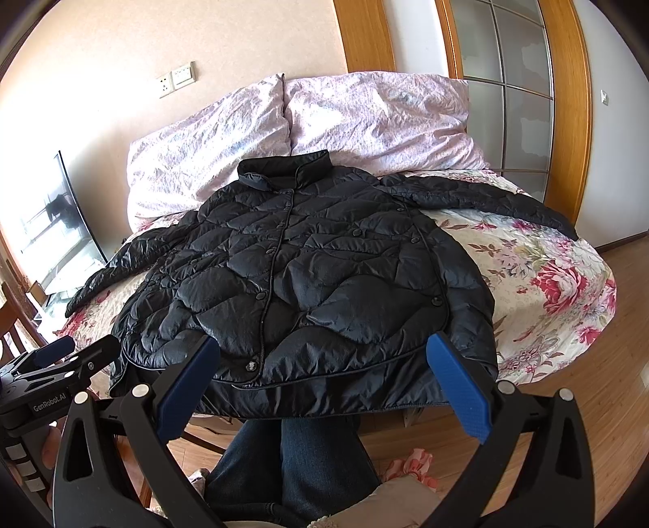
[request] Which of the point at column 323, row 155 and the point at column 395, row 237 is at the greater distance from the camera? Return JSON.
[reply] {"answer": "point at column 323, row 155"}
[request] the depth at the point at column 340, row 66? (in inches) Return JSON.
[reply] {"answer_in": 23.8}
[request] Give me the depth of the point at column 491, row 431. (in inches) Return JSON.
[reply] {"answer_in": 1.9}
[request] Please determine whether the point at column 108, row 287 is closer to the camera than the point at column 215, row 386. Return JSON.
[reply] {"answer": false}
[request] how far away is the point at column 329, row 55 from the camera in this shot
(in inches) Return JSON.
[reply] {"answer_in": 23.0}
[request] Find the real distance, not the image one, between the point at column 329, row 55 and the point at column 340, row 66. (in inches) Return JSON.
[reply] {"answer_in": 2.0}
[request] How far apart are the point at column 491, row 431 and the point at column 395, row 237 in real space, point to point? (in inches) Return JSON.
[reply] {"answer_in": 12.2}
